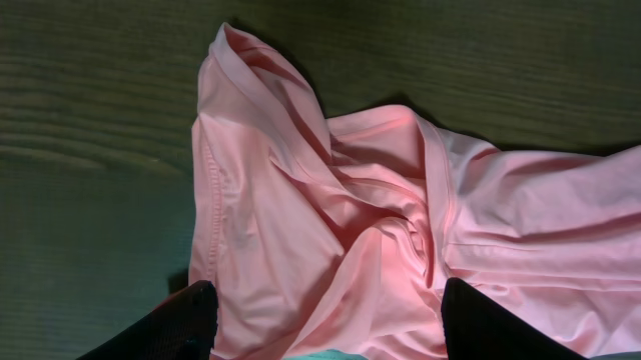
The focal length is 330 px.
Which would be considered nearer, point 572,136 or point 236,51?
point 236,51

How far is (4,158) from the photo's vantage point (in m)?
0.251

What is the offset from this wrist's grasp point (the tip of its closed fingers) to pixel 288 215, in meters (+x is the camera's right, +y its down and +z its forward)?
(-0.025, -0.007, 0.156)

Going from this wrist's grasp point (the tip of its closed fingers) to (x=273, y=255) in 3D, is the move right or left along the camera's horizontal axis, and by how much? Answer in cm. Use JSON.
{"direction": "left", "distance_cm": 3.9}

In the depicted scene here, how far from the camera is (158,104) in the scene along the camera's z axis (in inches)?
10.21

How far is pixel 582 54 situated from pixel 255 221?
326 mm

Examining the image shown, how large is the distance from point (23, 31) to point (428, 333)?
0.405m

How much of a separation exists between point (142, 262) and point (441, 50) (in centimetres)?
30.9

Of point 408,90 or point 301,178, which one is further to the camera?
point 408,90

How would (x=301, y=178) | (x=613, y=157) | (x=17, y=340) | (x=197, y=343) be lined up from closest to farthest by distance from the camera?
(x=197, y=343)
(x=301, y=178)
(x=17, y=340)
(x=613, y=157)

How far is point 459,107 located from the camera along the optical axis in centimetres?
28.5

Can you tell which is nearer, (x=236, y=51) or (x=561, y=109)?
(x=236, y=51)

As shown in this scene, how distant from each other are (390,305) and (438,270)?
0.051 meters

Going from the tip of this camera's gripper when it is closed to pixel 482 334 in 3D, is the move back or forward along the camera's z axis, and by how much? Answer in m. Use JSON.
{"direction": "back", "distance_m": 0.024}

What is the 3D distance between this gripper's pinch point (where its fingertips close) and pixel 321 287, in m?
0.187

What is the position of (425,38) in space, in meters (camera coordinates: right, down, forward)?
(0.087, -0.122, 0.277)

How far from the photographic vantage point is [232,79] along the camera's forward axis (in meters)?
0.222

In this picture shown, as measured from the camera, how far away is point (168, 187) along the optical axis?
0.265 metres

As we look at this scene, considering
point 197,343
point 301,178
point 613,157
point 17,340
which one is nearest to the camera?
point 197,343

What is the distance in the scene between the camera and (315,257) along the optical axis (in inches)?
10.74

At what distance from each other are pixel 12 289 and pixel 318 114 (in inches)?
11.12

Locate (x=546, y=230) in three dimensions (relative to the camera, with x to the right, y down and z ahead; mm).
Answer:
(189, 42, 272)

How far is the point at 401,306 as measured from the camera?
276 mm

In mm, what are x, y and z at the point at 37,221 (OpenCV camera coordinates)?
(-228, 33, 257)

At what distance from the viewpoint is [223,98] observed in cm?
22.3

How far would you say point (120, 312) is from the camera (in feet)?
0.882

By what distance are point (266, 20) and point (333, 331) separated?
0.265 meters
